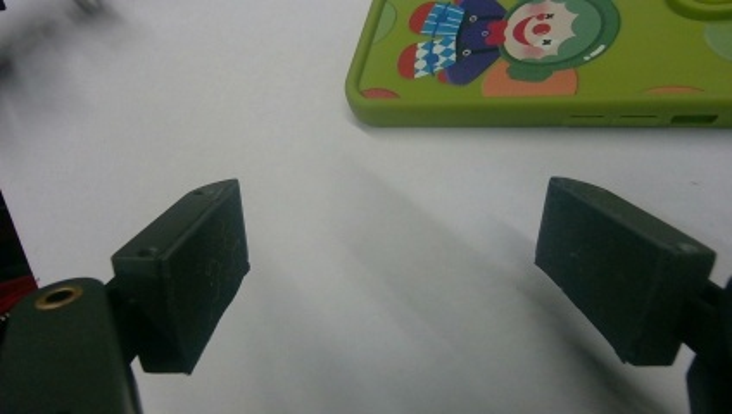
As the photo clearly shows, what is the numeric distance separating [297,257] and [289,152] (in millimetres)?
50

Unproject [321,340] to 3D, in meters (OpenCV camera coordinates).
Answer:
(-0.014, 0.044, 0.124)

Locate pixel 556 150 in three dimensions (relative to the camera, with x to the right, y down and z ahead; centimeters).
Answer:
(6.4, -1.9, 12.5)

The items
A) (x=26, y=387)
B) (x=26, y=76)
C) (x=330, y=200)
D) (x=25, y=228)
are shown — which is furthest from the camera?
(x=26, y=76)

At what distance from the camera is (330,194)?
148mm

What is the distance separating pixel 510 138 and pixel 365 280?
71 millimetres

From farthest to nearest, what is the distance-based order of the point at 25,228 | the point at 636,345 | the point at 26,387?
the point at 25,228, the point at 636,345, the point at 26,387

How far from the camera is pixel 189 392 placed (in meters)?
0.132

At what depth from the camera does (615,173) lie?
0.115m

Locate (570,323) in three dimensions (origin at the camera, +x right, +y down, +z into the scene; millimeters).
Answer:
(56, 32, 102)

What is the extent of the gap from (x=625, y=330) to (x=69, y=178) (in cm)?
26.4

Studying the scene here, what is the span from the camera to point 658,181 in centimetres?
11.0

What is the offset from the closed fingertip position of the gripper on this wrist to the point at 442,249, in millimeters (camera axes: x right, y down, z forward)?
(17, 7, 11)

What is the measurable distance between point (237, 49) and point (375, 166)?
4.86 inches

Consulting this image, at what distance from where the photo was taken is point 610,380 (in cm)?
9.4

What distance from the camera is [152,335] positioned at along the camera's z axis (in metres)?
0.068

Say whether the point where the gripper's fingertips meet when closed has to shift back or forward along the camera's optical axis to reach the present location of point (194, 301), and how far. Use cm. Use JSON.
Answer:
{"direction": "back", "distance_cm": 3.9}

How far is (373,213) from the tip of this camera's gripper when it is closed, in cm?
2.6

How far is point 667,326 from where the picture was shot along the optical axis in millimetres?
65

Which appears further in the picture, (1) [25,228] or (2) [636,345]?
(1) [25,228]

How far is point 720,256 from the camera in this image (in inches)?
3.81

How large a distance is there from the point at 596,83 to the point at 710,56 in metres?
0.031

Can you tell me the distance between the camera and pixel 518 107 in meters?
0.126

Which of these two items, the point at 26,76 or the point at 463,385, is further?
the point at 26,76

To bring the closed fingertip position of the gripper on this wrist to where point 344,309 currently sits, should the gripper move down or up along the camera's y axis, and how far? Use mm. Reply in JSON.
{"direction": "down", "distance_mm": 28}

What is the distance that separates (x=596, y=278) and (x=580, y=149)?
0.200 ft
